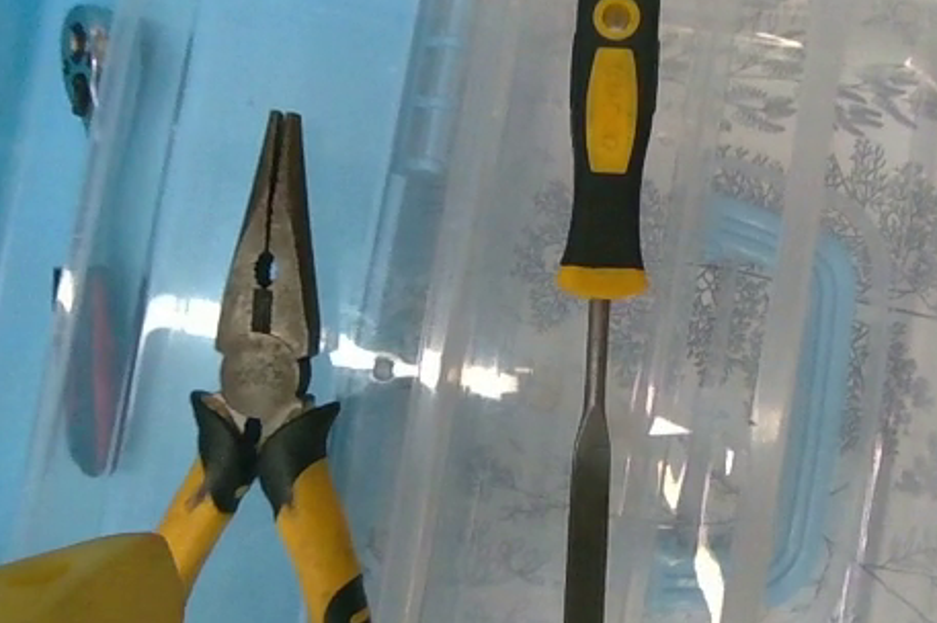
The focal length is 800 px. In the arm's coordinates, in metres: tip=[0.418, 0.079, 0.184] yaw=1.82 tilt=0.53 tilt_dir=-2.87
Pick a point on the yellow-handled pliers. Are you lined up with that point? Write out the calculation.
Yellow-handled pliers: at (263, 431)
Spot straight below the gripper: (578, 483)
Offset right in the picture ≈ -0.071 m
Offset up in the picture ≈ 0.007 m
Picture right, in the arm's axes = (cos(yaw), sin(yaw)) = (cos(1.82), sin(1.82)) = (-0.247, 0.969)
Picture up, in the arm's axes = (-sin(yaw), cos(yaw)) = (-0.969, -0.247)
Move = offset right × picture right + offset up × picture up = -0.071 × (-0.247, 0.969) + 0.007 × (-0.969, -0.247) = (0.011, -0.071) m
Target = tip + move = (0.418, 0.079) + (0.011, -0.071) = (0.429, 0.008) m
Distance to move = √(0.011² + (-0.071)²) = 0.072 m
Lined up (within 0.02 m)? 0.072 ≥ 0.02, so no
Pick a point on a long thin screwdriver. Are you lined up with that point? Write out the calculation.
Long thin screwdriver: at (614, 52)
Spot straight below the gripper: (578, 483)
Offset right in the picture ≈ 0.007 m
Offset up in the picture ≈ 0.078 m
Picture right, in the arm's axes = (cos(yaw), sin(yaw)) = (cos(1.82), sin(1.82)) = (-0.247, 0.969)
Picture up, in the arm's axes = (-sin(yaw), cos(yaw)) = (-0.969, -0.247)
Move = offset right × picture right + offset up × picture up = 0.007 × (-0.247, 0.969) + 0.078 × (-0.969, -0.247) = (-0.077, -0.012) m
Target = tip + move = (0.418, 0.079) + (-0.077, -0.012) = (0.341, 0.067) m
Distance to move = √((-0.077)² + (-0.012)²) = 0.078 m
Lined up (within 0.02 m)? 0.078 ≥ 0.02, so no
